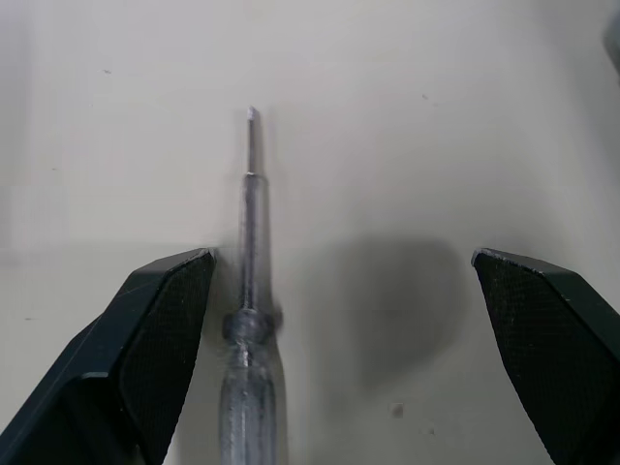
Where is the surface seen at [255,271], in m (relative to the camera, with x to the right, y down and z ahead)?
(-0.015, 0.010, 0.100)

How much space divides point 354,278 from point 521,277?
1.56 inches

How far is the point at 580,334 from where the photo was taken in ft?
0.204

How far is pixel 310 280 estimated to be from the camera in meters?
0.101

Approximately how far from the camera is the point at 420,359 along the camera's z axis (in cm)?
9.6

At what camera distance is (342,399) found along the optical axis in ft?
0.302

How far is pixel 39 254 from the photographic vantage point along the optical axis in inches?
3.89

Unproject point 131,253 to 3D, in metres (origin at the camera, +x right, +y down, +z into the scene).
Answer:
(-0.047, 0.006, 0.099)

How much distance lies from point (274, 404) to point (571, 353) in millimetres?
61

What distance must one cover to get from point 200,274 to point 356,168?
0.053m

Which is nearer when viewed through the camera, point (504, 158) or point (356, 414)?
point (356, 414)

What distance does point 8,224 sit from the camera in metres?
0.101

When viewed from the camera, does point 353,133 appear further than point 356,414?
Yes

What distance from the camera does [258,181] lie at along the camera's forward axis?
0.107m

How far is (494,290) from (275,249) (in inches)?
2.15

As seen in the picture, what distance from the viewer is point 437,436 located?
0.090 meters

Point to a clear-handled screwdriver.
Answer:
(249, 321)

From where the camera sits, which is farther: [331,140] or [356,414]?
[331,140]
